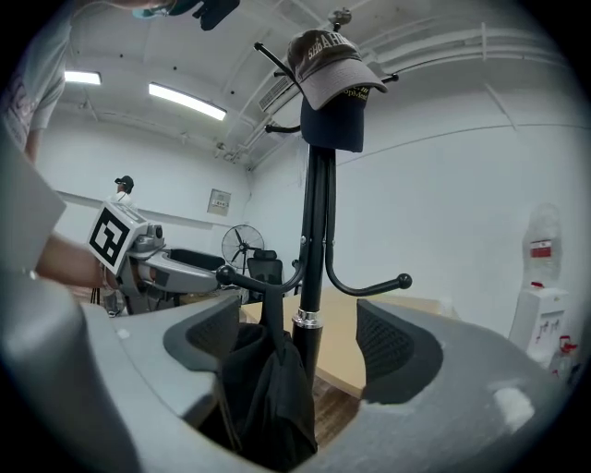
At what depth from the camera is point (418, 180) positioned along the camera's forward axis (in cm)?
93.0

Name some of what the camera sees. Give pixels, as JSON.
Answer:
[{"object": "bag", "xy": [263, 389]}]

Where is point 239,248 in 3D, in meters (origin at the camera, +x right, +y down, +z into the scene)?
(-0.971, 0.264, 2.266)

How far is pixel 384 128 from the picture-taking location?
1162 mm

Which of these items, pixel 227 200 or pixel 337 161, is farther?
pixel 227 200

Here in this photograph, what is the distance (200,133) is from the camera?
2.11m

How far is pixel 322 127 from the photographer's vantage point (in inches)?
7.79

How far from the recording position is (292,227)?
6.557ft

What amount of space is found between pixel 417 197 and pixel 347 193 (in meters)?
0.69

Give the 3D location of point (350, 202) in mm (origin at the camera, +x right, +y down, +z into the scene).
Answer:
(565, -314, 1399)

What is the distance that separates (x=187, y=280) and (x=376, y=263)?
1308 mm

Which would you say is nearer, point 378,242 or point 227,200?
point 378,242

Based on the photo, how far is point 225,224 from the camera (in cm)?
285.0

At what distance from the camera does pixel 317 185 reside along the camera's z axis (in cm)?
22.1

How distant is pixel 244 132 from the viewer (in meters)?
2.22

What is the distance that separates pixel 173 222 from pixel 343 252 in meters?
2.96

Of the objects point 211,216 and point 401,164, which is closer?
point 401,164

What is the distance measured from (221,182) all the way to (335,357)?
3356 millimetres
